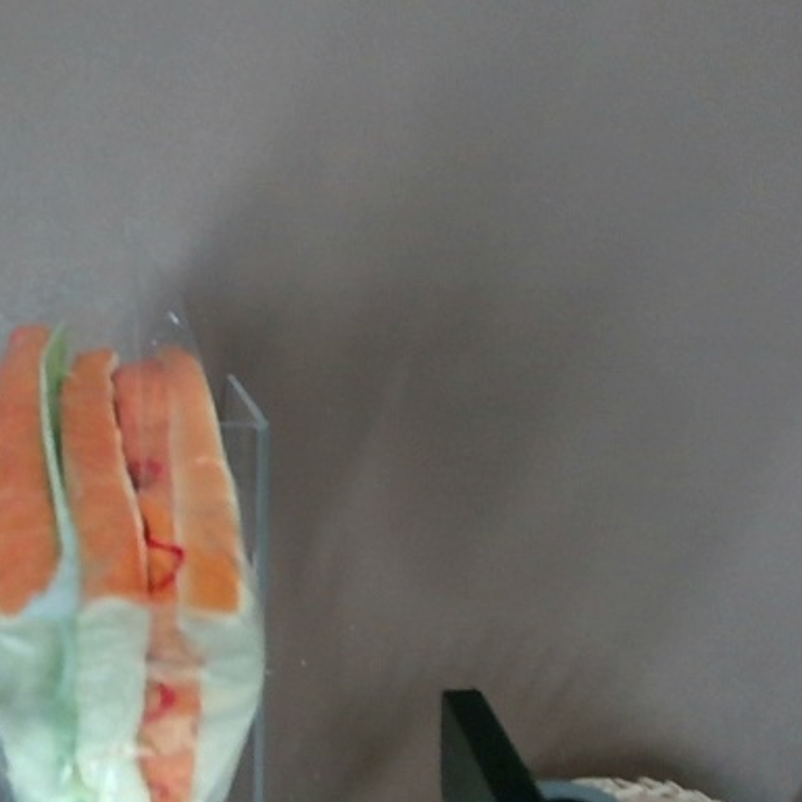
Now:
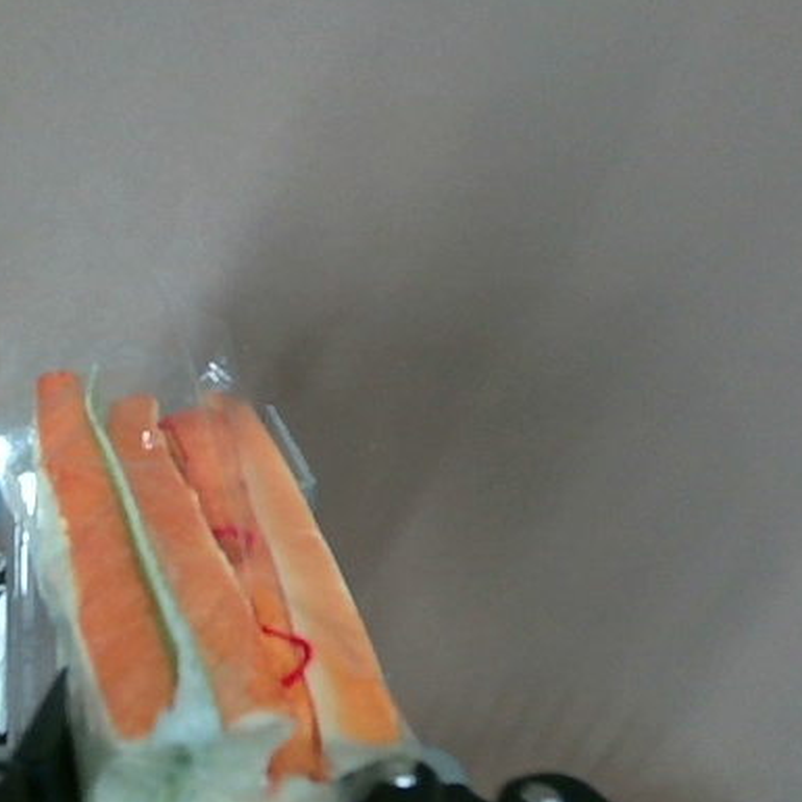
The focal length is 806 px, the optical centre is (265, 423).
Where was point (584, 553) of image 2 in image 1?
[530, 503]
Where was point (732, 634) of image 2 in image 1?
[670, 574]
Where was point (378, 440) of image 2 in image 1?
[334, 404]
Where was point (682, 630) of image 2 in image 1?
[624, 572]
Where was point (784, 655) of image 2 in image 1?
[718, 592]
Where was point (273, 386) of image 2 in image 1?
[233, 356]
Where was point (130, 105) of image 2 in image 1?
[87, 93]
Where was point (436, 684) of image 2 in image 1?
[398, 633]
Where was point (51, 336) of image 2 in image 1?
[20, 315]
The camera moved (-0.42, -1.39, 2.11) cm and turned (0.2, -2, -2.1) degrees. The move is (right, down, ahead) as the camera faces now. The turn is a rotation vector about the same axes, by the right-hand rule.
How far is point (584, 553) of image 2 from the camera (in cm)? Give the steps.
In image 1: (530, 503)
Lens distortion: small
Without the rotation = (530, 503) rotated by (-0.2, 2, 2.1) degrees = (558, 517)
Parallax in y = 517 - 553 = -36 px
Pixels from centre = 517 - 423 = 94 px
Depth = (focal length * move down - pixels from centre * move ahead) / parallax = (806 * (-1.39) - 94 * 2.11) / (-36) = (-1120.34 - 198.34) / (-36) = -1318.68 / (-36) = 36.6 cm
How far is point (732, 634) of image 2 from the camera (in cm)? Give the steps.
In image 1: (670, 574)
Lens distortion: small
Without the rotation = (670, 574) rotated by (-0.2, 2, 2.1) degrees = (700, 595)
Parallax in y = 595 - 634 = -39 px
Pixels from centre = 595 - 423 = 172 px
Depth = (focal length * move down - pixels from centre * move ahead) / parallax = (806 * (-1.39) - 172 * 2.11) / (-39) = (-1120.34 - 362.92) / (-39) = -1483.26 / (-39) = 38.0 cm
